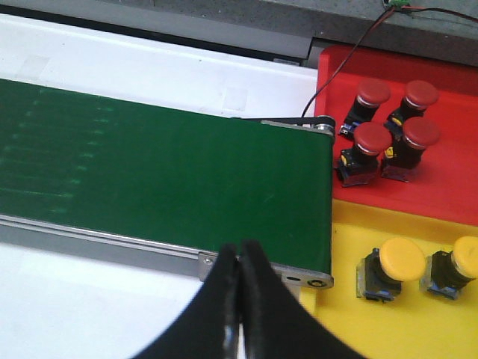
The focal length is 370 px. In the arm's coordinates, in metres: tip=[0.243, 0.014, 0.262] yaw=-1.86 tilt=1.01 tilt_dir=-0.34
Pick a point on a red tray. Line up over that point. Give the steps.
Red tray: at (442, 192)
Spot straight below the gripper: below the image
Offset right in the image ≈ 0.251 m
Offset up in the image ≈ 0.193 m
Image right, in the arm's axes = (cos(yaw), sin(yaw)) = (cos(-1.86), sin(-1.86)) = (-0.285, -0.958)
Image up, in the arm's axes = (-sin(yaw), cos(yaw)) = (0.958, -0.285)
Move = offset right × image right + offset up × image up = 0.251 × (-0.285, -0.958) + 0.193 × (0.958, -0.285) = (0.113, -0.295) m
Target = tip + move = (0.243, 0.014) + (0.113, -0.295) = (0.356, -0.281) m
Distance to move = √(0.113² + (-0.295)²) = 0.316 m
Lined up already (within 0.02 m)? 0.316 ≥ 0.02, so no
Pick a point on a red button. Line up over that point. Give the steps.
Red button: at (372, 137)
Spot straight below the gripper: below the image
Offset right in the image ≈ 0.145 m
Offset up in the image ≈ 0.204 m
Image right, in the arm's axes = (cos(yaw), sin(yaw)) = (cos(-1.86), sin(-1.86)) = (-0.285, -0.958)
Image up, in the arm's axes = (-sin(yaw), cos(yaw)) = (0.958, -0.285)
Move = offset right × image right + offset up × image up = 0.145 × (-0.285, -0.958) + 0.204 × (0.958, -0.285) = (0.154, -0.197) m
Target = tip + move = (0.243, 0.014) + (0.154, -0.197) = (0.397, -0.183) m
Distance to move = √(0.154² + (-0.197)²) = 0.250 m
Lined up already (within 0.02 m)? 0.250 ≥ 0.02, so no
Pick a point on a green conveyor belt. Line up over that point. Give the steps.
Green conveyor belt: at (92, 162)
Spot straight below the gripper: below the image
Offset right in the image ≈ -0.126 m
Offset up in the image ≈ 0.170 m
Image right, in the arm's axes = (cos(yaw), sin(yaw)) = (cos(-1.86), sin(-1.86)) = (-0.285, -0.958)
Image up, in the arm's axes = (-sin(yaw), cos(yaw)) = (0.958, -0.285)
Move = offset right × image right + offset up × image up = -0.126 × (-0.285, -0.958) + 0.170 × (0.958, -0.285) = (0.199, 0.072) m
Target = tip + move = (0.243, 0.014) + (0.199, 0.072) = (0.442, 0.086) m
Distance to move = √(0.199² + 0.072²) = 0.212 m
Lined up already (within 0.02 m)? 0.212 ≥ 0.02, so no
